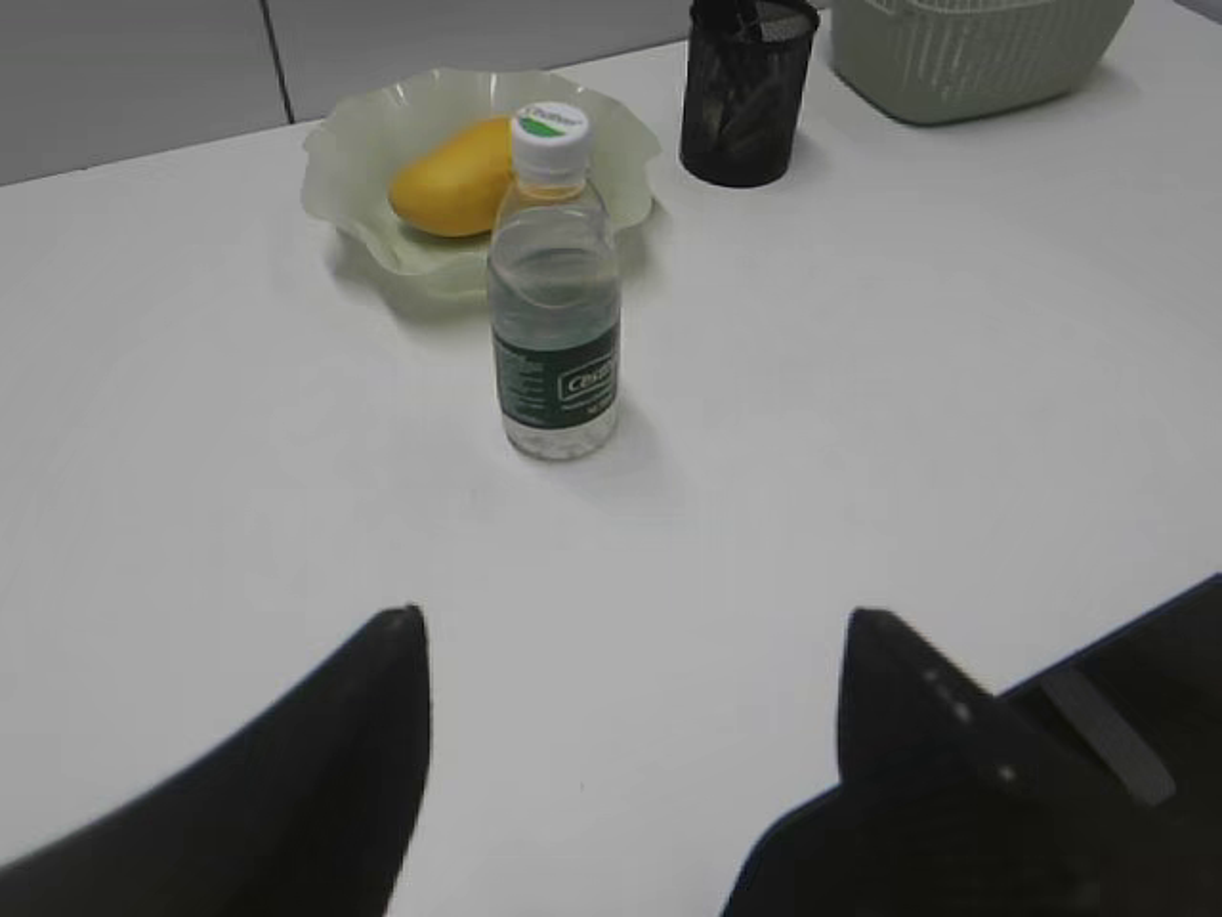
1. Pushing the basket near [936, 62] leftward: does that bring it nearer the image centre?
yes
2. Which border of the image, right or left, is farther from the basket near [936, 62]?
left
